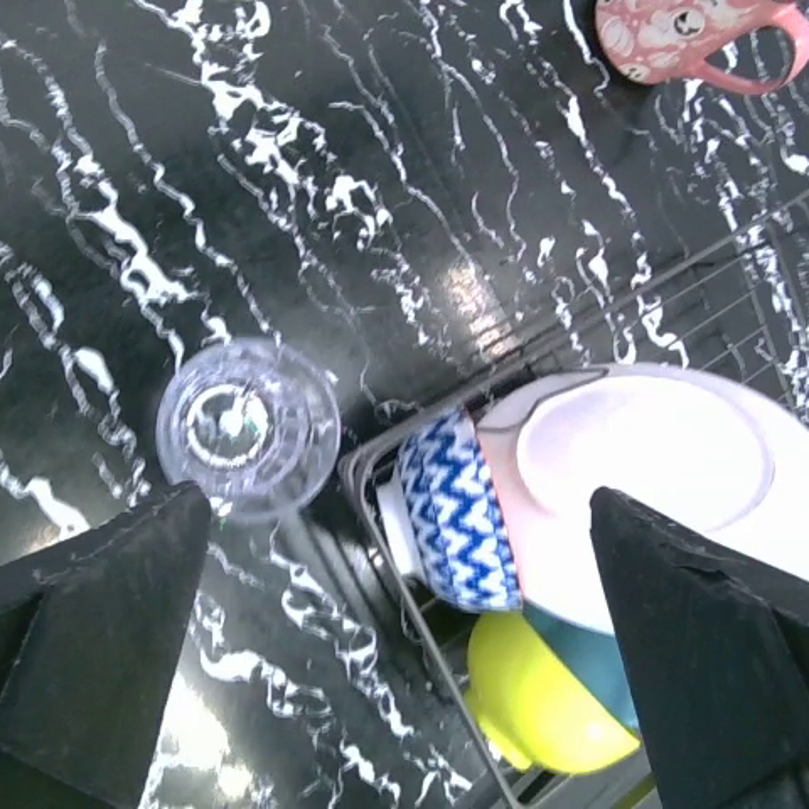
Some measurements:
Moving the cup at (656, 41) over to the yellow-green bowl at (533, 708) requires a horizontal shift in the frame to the left.
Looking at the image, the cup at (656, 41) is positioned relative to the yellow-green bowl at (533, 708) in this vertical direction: up.
